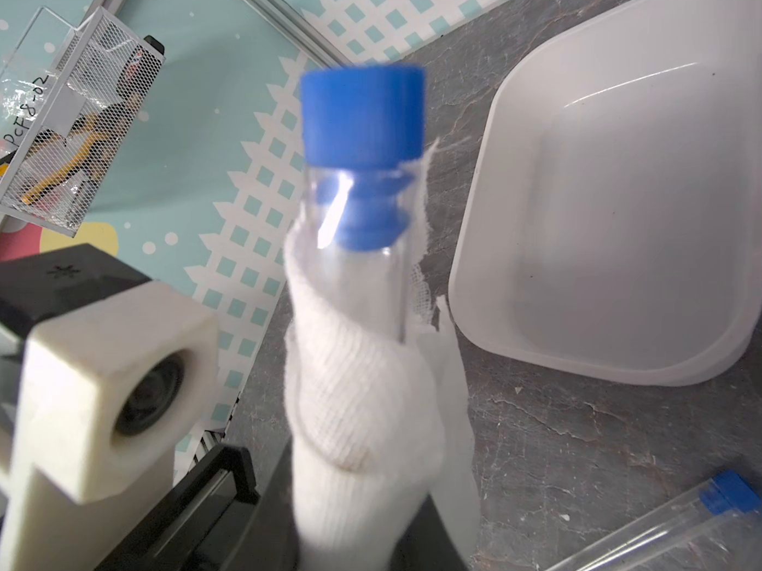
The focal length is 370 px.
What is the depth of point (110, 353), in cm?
6.8
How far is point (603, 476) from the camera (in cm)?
22.5
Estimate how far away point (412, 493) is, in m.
0.06
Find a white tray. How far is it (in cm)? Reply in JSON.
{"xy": [610, 264], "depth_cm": 26.5}
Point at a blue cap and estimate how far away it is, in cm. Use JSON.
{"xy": [730, 495], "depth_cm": 17.9}
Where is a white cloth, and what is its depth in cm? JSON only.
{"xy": [384, 456], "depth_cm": 6.1}
